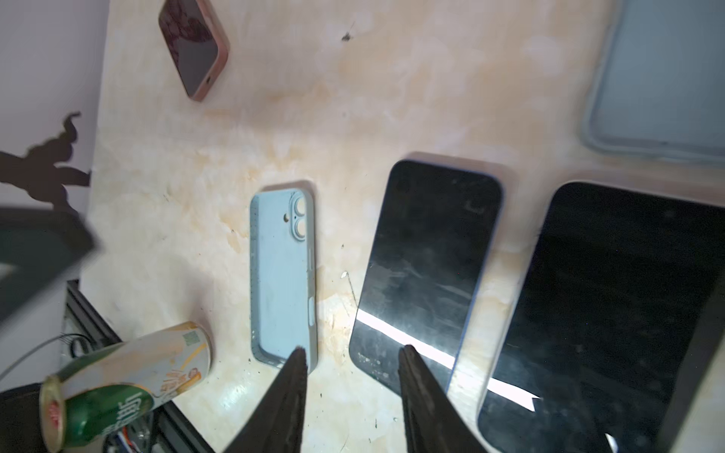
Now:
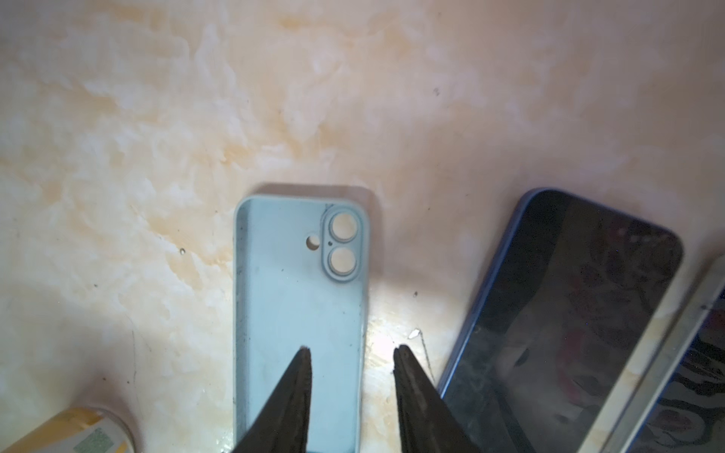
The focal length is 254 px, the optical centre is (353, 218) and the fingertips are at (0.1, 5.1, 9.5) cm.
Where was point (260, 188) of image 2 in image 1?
[263, 189]
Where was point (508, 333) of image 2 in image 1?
[392, 265]
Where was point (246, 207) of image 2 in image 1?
[256, 200]
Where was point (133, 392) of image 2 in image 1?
[212, 317]
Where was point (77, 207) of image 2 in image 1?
[195, 213]
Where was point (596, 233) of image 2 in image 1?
[437, 186]
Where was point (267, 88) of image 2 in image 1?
[266, 134]
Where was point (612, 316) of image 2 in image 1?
[459, 247]
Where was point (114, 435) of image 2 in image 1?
[201, 337]
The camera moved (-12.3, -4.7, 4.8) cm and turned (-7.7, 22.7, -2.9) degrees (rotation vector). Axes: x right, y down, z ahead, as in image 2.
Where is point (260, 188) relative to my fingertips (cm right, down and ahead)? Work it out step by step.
Same point in image 1: (263, 189)
Lens distortion: small
Corrected for the turn = (263, 189) rotated by (7.7, -22.7, 2.9) degrees = (120, 131)
Disparity in x = 120 − 260 = -140 px
Pixels from centre = 120 − 353 = -233 px
Depth = (focal length × move right − pixels from centre × move ahead) ÷ disparity = (254 × (-12.3) − (-233) × 4.8) ÷ (-140) = (-3124.2 − (-1118.4)) ÷ (-140) = -2005.8 ÷ (-140) = 14.3 cm
Right of the camera = (x − centre x) × depth ÷ focal length = (260 − 353) × 14.3 ÷ 254 = -5.2 cm
Down from the camera = (y − centre y) × depth ÷ focal length = (188 − 218) × 14.3 ÷ 254 = -1.7 cm
Offset = (right, down, depth) − fingertips = (-5.2, -1.7, 14.3) − (0.1, 5.1, 9.5) = (-5.3, -6.8, 4.8) cm
If I closed now, would that point be between the fingertips? no
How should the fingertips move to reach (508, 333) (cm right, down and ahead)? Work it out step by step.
Same point in image 1: (392, 265)
Lens distortion: small
Corrected for the turn = (392, 265) rotated by (7.7, -22.7, 2.9) degrees = (288, 230)
Disparity in x = 288 − 508 = -220 px
Pixels from centre = 288 − 353 = -65 px
Depth = (focal length × move right − pixels from centre × move ahead) ÷ disparity = (254 × (-12.3) − (-65) × 4.8) ÷ (-220) = (-3124.2 − (-312)) ÷ (-220) = -2812.2 ÷ (-220) = 12.8 cm
Right of the camera ≈ 7.9 cm
Down from the camera ≈ 5.4 cm
Offset = (right, down, depth) − fingertips = (7.9, 5.4, 12.8) − (0.1, 5.1, 9.5) = (7.8, 0.3, 3.3) cm
If I closed now, would that point be between the fingertips? no
